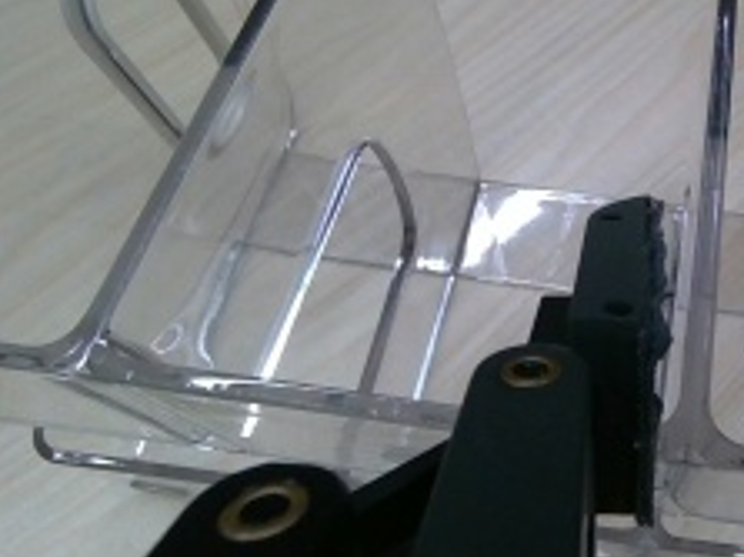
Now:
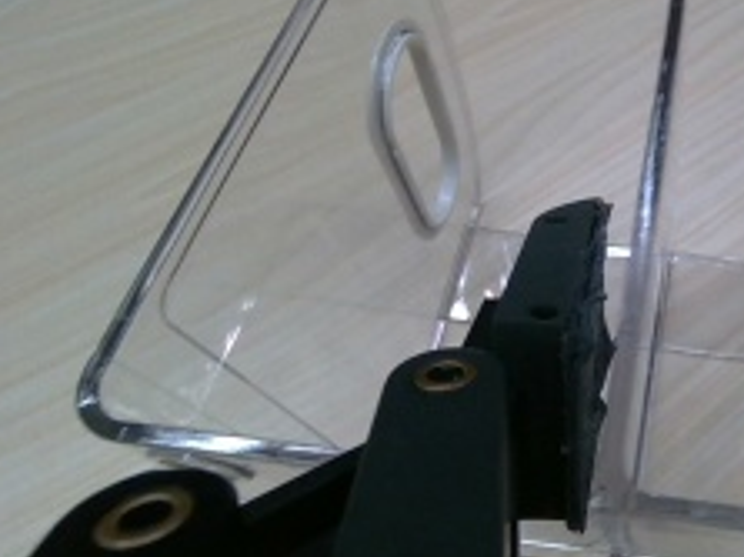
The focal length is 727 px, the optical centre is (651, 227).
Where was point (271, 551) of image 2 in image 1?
on the gripper
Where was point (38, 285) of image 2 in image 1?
out of view
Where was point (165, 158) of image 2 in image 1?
out of view
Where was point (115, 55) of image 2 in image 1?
out of view
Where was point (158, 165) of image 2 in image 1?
out of view
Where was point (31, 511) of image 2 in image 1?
out of view
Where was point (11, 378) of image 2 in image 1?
out of view
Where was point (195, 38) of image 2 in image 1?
out of view
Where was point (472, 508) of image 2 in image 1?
on the gripper
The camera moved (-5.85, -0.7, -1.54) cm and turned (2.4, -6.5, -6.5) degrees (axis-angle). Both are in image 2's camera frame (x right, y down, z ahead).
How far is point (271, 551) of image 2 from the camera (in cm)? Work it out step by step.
Match in image 1: it moves with the camera, so can't triangulate
Estimated depth ≈ 6.3 cm
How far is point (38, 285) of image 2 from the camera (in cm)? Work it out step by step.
Match in image 1: out of view, so can't triangulate
Estimated depth ≈ 27.5 cm
